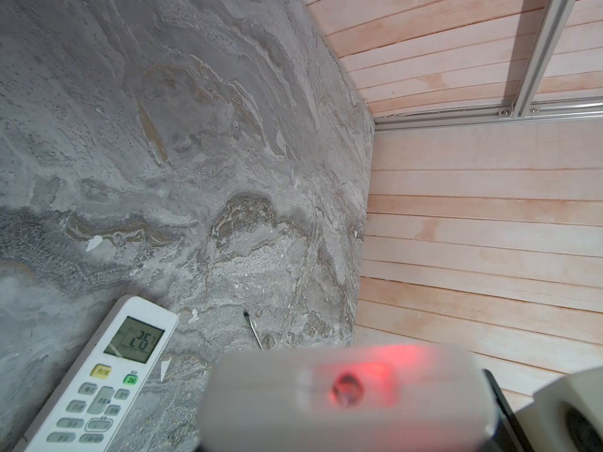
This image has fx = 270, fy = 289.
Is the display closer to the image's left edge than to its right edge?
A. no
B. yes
B
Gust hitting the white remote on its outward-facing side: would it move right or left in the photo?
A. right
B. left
A
